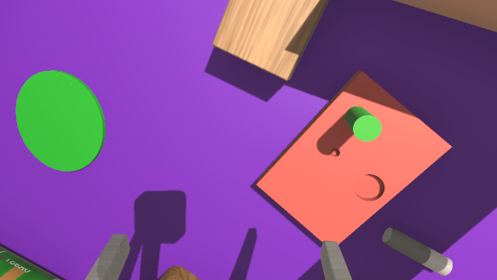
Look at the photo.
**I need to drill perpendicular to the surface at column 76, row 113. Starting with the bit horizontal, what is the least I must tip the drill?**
About 90°.

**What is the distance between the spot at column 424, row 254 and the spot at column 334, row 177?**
About 9.2 centimeters.

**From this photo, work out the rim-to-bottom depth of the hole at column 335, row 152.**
About 0.6 centimeters.

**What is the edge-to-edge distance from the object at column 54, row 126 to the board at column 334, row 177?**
About 15.2 centimeters.

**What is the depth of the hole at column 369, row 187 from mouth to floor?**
About 0.6 centimeters.

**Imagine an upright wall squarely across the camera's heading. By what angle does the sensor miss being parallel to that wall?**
About 73°.

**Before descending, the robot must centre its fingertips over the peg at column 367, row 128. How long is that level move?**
About 8.1 centimeters.

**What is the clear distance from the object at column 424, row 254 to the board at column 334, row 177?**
About 2.4 centimeters.

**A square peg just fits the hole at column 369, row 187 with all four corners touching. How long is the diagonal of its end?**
About 2.1 centimeters.

